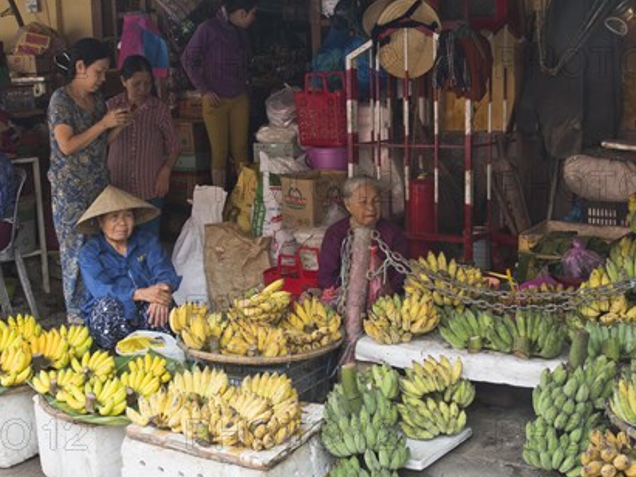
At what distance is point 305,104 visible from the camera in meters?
7.41

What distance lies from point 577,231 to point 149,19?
4.11 m

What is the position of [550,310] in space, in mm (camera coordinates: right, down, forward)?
(1115, 346, 5038)

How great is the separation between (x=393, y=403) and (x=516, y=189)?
8.98ft

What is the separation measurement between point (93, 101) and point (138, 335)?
1.76 metres

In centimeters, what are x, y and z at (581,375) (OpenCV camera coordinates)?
(112, 58, 447)

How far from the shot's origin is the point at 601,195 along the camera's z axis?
6486 mm

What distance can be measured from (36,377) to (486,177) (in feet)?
11.1

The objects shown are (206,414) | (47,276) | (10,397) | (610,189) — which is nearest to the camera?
(206,414)

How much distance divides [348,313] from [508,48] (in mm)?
2482

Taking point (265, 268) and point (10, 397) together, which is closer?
point (10, 397)

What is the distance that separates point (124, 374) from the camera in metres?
5.19

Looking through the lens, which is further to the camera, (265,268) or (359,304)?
(265,268)

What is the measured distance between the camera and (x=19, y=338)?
5660 mm

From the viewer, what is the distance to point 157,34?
868cm

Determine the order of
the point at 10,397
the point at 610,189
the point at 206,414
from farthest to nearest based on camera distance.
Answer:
1. the point at 610,189
2. the point at 10,397
3. the point at 206,414

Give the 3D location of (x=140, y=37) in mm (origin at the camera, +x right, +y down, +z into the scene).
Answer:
(-1451, -1635, 8600)

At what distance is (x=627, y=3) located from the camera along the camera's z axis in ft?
20.7

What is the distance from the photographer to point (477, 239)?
6842 mm

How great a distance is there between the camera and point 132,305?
19.4 ft

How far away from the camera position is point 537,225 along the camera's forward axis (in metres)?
6.85

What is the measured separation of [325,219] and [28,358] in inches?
98.6

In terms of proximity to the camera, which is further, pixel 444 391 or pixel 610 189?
pixel 610 189
